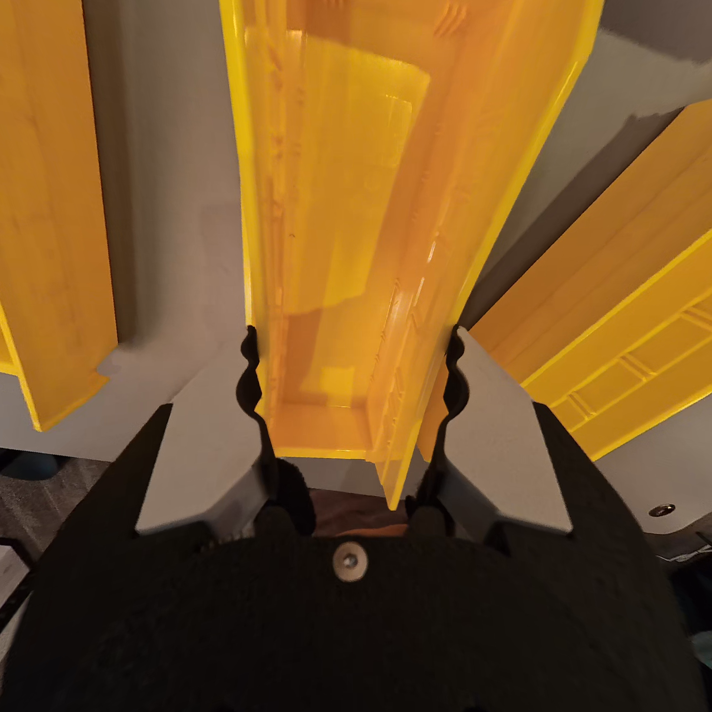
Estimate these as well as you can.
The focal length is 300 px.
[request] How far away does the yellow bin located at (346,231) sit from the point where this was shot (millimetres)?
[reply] Depth: 212 millimetres.
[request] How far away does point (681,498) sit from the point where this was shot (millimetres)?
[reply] Depth: 434 millimetres.
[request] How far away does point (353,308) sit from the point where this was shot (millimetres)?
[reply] Depth: 241 millimetres.
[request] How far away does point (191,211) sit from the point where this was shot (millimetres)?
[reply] Depth: 221 millimetres.
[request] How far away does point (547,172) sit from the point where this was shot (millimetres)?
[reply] Depth: 209 millimetres.
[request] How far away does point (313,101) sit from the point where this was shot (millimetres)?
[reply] Depth: 171 millimetres.
